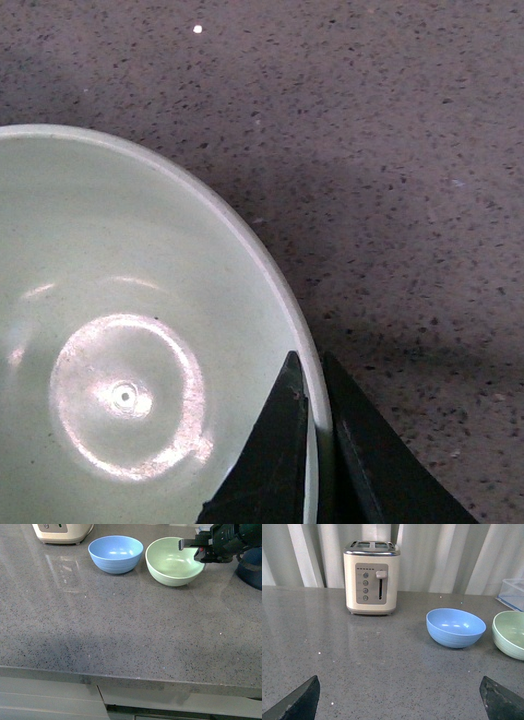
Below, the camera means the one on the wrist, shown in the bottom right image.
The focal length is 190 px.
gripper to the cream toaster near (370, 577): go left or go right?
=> Left.
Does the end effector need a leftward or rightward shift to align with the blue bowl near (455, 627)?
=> Should be right.
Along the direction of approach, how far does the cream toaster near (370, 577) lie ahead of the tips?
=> Something like 44.5 centimeters.
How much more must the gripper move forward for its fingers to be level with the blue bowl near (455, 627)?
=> That'd be 37.8 centimeters.
